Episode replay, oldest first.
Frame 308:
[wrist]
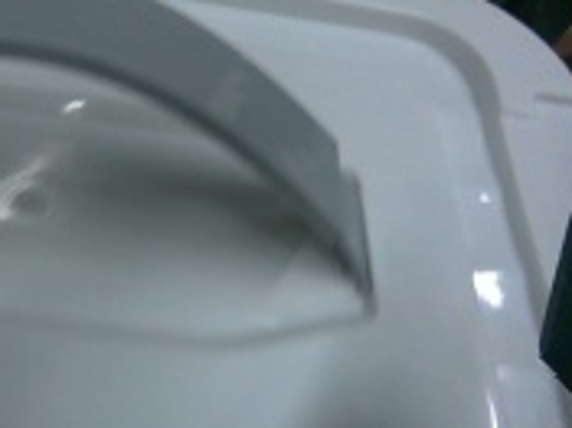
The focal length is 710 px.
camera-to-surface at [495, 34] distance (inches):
7.8
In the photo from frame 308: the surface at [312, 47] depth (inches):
7.4
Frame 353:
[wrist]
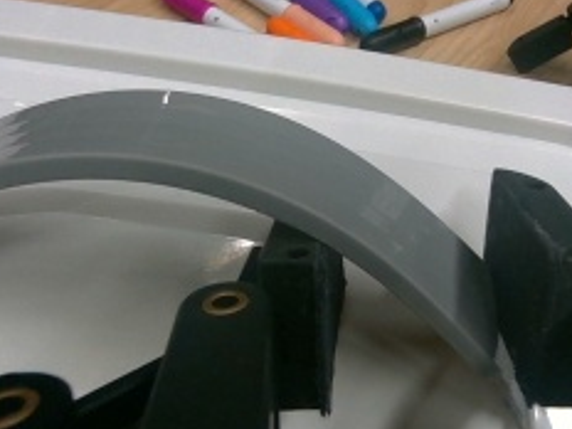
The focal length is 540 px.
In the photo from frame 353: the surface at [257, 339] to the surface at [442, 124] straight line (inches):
4.2
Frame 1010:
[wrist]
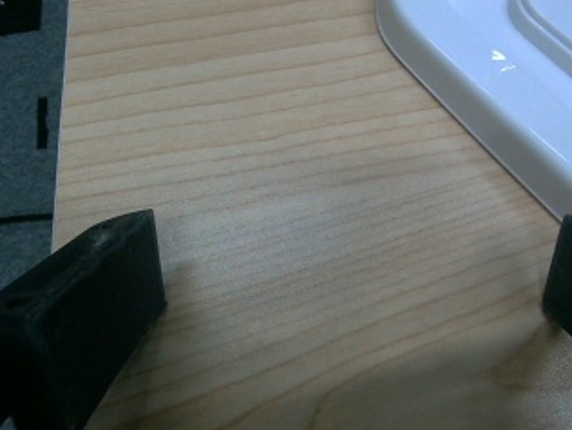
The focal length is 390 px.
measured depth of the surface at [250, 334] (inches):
3.9
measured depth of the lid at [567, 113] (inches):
4.2
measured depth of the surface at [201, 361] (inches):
3.8
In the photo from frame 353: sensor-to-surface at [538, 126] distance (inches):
5.6
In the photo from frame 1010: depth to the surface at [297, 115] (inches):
4.9
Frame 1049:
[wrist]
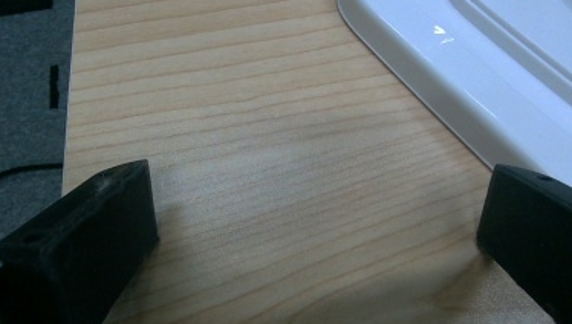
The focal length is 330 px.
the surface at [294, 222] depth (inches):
4.0
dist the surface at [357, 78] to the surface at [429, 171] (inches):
1.7
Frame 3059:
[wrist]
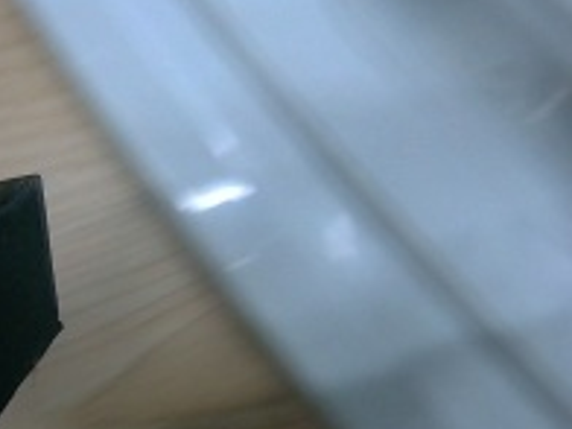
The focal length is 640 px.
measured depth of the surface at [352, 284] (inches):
5.5
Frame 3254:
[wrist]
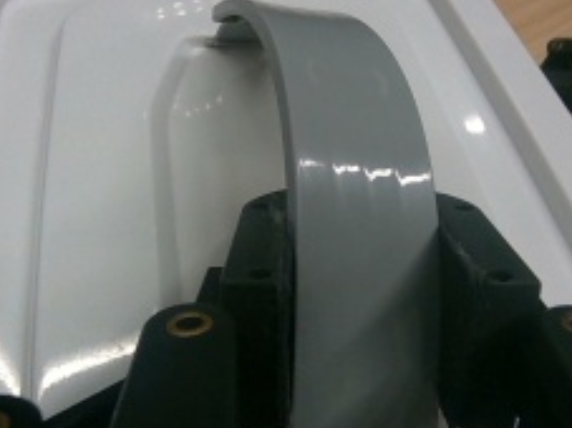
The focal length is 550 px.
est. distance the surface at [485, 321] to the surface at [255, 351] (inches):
1.3
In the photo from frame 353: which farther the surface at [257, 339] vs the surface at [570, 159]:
surface at [570, 159]
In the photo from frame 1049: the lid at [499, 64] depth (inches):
4.8
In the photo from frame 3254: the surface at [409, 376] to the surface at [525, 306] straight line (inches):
0.9
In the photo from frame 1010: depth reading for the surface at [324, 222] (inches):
4.3
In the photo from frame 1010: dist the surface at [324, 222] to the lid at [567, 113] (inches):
3.0
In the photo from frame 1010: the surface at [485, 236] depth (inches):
4.1
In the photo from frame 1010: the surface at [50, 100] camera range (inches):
44.7
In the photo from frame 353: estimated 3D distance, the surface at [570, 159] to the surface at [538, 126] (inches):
0.5
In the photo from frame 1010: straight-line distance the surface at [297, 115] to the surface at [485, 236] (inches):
2.6
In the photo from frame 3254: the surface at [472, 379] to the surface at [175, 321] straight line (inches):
1.7
